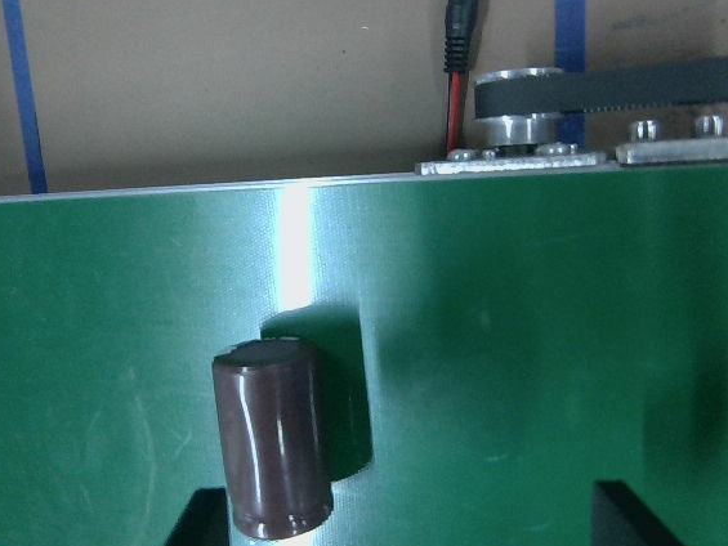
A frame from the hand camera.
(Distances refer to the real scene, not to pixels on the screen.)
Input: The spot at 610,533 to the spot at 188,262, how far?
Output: My estimate is 0.141 m.
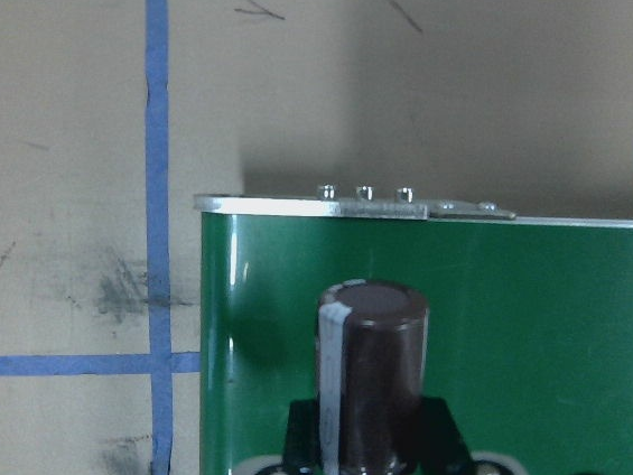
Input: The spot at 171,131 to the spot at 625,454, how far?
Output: My estimate is 0.237 m.
